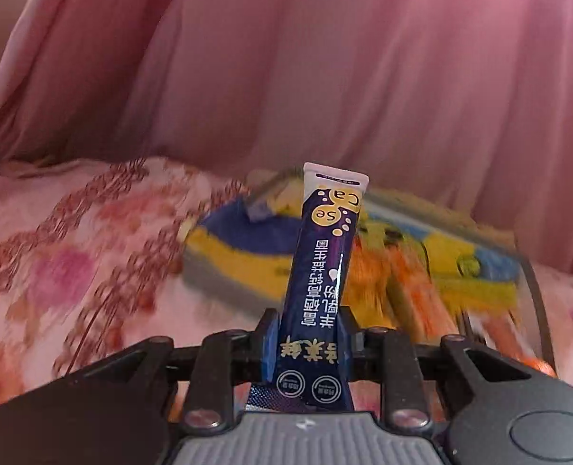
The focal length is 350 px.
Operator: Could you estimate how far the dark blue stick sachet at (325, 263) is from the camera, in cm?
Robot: 14.9 cm
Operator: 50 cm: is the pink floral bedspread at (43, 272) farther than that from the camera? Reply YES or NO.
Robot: NO
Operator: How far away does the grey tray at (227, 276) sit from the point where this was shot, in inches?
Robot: 11.1 in
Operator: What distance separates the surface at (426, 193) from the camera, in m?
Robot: 0.556 m
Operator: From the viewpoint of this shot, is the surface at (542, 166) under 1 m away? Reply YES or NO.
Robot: YES
